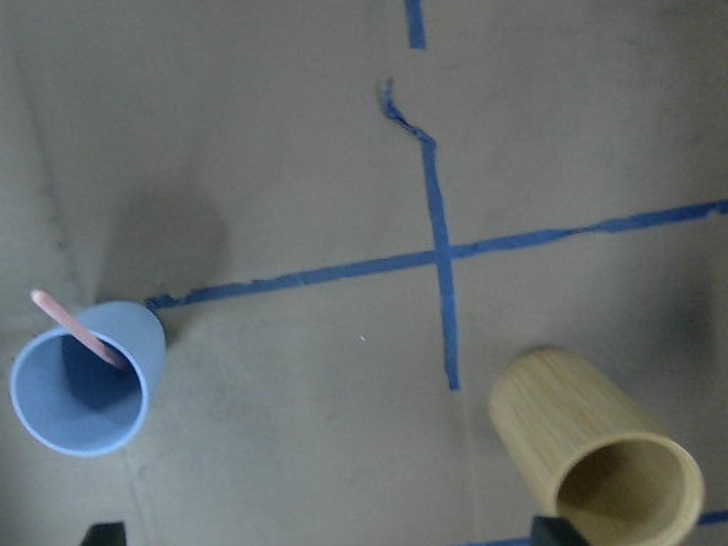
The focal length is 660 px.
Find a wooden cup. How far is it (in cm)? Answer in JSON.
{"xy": [600, 467], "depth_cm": 43.1}
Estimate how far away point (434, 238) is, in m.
0.442
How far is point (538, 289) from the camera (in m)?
0.449
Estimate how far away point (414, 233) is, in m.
0.441
